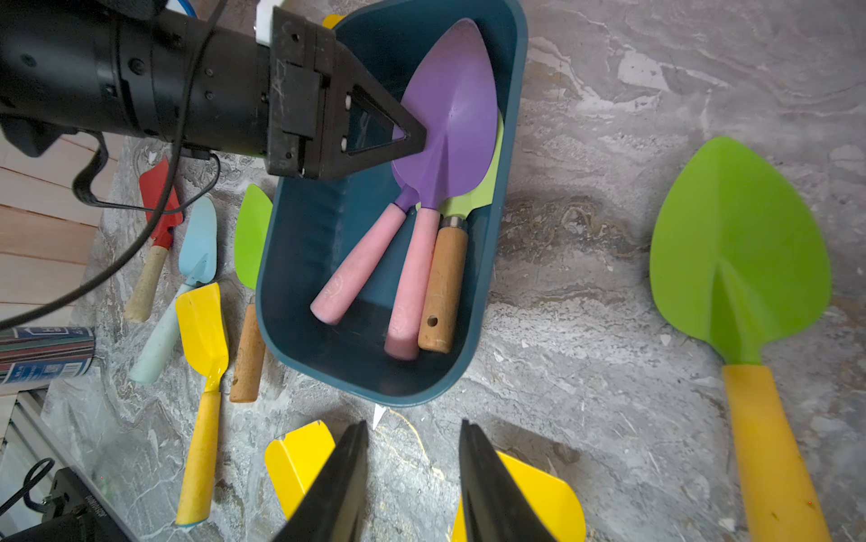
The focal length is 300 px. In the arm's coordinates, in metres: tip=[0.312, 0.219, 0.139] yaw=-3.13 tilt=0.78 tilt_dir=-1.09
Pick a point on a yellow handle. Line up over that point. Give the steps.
Yellow handle: pixel (771, 435)
Going straight down, the gripper lands at: (493, 384)
Error right in the image ≈ 0.130 m
Error up in the image ≈ -0.011 m
Image right, in the arm's axes = (cos(yaw), sin(yaw)) = (cos(-3.13), sin(-3.13)) = (-1.000, -0.012)
Image up, in the arm's axes = (-sin(yaw), cos(yaw)) = (0.012, -1.000)
Move = error right × image right + error up × image up = 0.130 × (-1.000, -0.012) + (-0.011) × (0.012, -1.000) = (-0.130, 0.009) m
New position = tip + move = (0.312, 0.219) + (-0.130, 0.009) = (0.182, 0.228) m
Length of the move = √((-0.130)² + 0.009²) = 0.130 m
Lined up to begin with (within 0.02 m)? 0.130 ≥ 0.02, so no
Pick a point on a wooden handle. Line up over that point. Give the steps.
Wooden handle: pixel (452, 240)
Going straight down, the gripper lands at: (493, 384)
Error right in the image ≈ -0.018 m
Error up in the image ≈ 0.090 m
Image right, in the arm's axes = (cos(yaw), sin(yaw)) = (cos(-3.13), sin(-3.13)) = (-1.000, -0.012)
Image up, in the arm's axes = (-sin(yaw), cos(yaw)) = (0.012, -1.000)
Move = error right × image right + error up × image up = -0.018 × (-1.000, -0.012) + 0.090 × (0.012, -1.000) = (0.019, -0.090) m
New position = tip + move = (0.312, 0.219) + (0.019, -0.090) = (0.331, 0.129) m
Length of the move = √(0.019² + (-0.090)²) = 0.092 m
Lined up to begin with (within 0.02 m)? 0.092 ≥ 0.02, so no
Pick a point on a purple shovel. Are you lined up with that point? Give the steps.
Purple shovel: pixel (449, 96)
Going straight down, the gripper lands at: (493, 384)
Error right in the image ≈ -0.015 m
Error up in the image ≈ 0.187 m
Image right, in the arm's axes = (cos(yaw), sin(yaw)) = (cos(-3.13), sin(-3.13)) = (-1.000, -0.012)
Image up, in the arm's axes = (-sin(yaw), cos(yaw)) = (0.012, -1.000)
Move = error right × image right + error up × image up = -0.015 × (-1.000, -0.012) + 0.187 × (0.012, -1.000) = (0.017, -0.187) m
New position = tip + move = (0.312, 0.219) + (0.017, -0.187) = (0.329, 0.032) m
Length of the move = √(0.017² + (-0.187)²) = 0.188 m
Lined up (within 0.02 m)? 0.188 ≥ 0.02, so no
